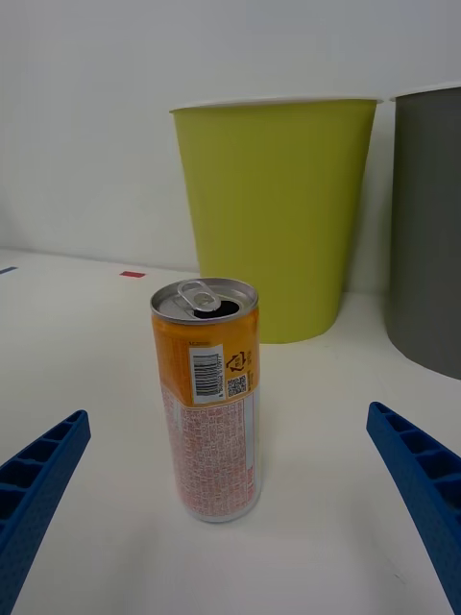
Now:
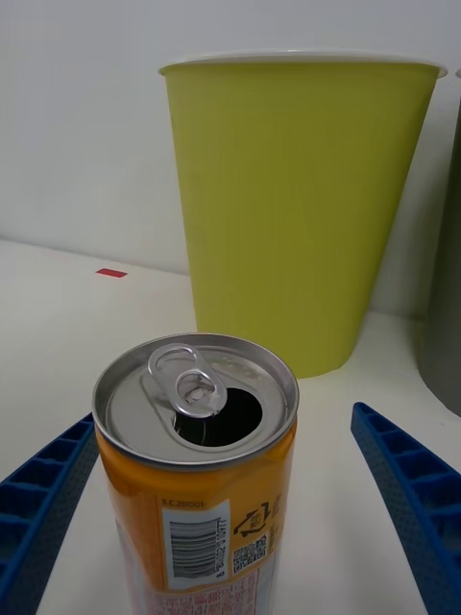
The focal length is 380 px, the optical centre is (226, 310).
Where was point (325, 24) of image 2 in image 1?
[297, 63]
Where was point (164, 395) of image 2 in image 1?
[187, 304]
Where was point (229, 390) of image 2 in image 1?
[222, 301]
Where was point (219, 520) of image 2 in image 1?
[218, 355]
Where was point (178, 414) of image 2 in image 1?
[195, 311]
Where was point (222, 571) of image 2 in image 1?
[221, 393]
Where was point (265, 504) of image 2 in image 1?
[242, 353]
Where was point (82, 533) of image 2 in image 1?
[130, 440]
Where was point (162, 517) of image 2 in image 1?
[189, 354]
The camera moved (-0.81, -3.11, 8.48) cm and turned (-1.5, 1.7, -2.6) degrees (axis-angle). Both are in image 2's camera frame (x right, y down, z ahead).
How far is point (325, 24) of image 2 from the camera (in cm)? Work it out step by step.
Match in image 1: (297, 63)
Lens distortion: too large to triangulate
Depth ~ 34.3 cm
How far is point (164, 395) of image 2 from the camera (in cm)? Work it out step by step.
Match in image 1: (187, 304)
Lens distortion: small
With the camera's turn undone = (187, 304) rotated by (1.5, -1.7, 2.6) degrees = (176, 292)
Parallax in y = 292 - 395 = -103 px
Pixels from centre = 292 - 310 = -18 px
Depth = (focal length * move down - pixels from centre * move ahead) / parallax = (380 * (-3.11) - (-18) * 8.48) / (-103) = (-1181.8 - (-152.64)) / (-103) = -1029.16 / (-103) = 10.0 cm
